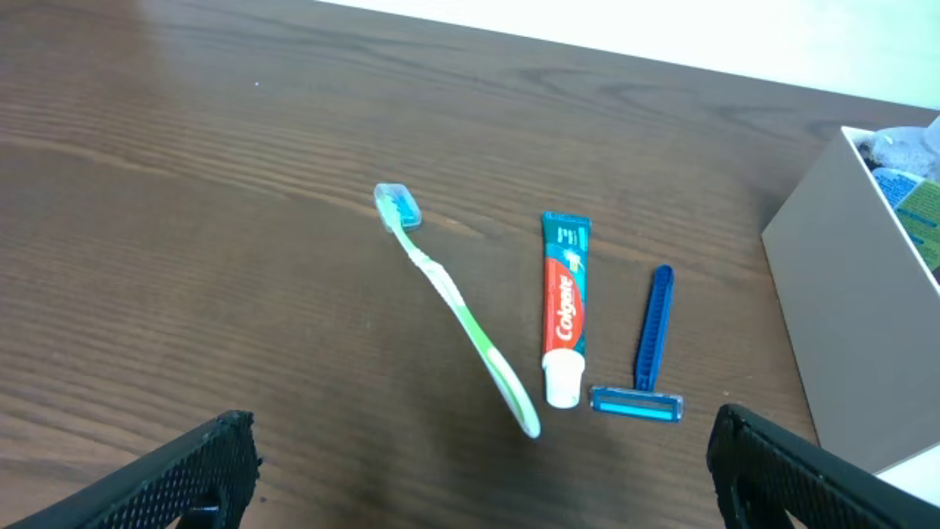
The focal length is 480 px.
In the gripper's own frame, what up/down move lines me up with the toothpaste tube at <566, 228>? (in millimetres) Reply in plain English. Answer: Move 45mm down.
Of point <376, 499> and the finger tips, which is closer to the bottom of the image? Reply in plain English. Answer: Point <376, 499> is closer to the bottom edge than the finger tips.
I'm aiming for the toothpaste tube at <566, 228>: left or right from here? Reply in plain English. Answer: Looks like right.
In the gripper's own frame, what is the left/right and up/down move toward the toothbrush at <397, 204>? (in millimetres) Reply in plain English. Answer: Move 51mm left and 32mm down.
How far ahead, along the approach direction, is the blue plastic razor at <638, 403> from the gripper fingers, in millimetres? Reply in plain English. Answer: Still 116mm.
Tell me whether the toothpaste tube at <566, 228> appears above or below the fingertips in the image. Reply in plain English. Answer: In the image, the toothpaste tube at <566, 228> is above the fingertips.
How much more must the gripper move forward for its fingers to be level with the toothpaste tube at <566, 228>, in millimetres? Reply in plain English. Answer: 225mm along the approach axis.
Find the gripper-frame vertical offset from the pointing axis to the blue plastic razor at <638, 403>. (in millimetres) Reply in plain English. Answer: You'd move 97mm down.
